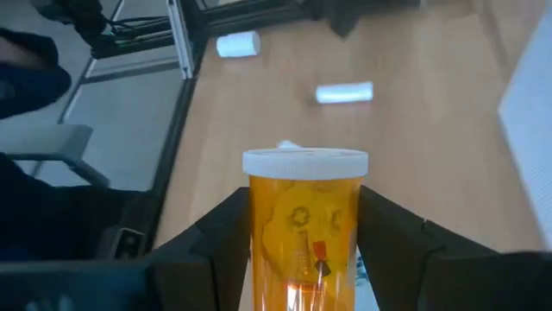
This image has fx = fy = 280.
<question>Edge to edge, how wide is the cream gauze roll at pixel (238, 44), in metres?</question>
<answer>~0.038 m.</answer>
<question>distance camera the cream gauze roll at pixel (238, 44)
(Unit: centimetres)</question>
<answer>~48.2 cm.</answer>
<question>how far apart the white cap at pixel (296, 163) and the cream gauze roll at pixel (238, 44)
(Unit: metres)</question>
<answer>~0.445 m.</answer>
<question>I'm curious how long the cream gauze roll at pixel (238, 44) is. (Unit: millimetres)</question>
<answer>~77 mm.</answer>
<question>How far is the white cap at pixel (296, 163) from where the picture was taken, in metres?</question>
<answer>~0.086 m.</answer>
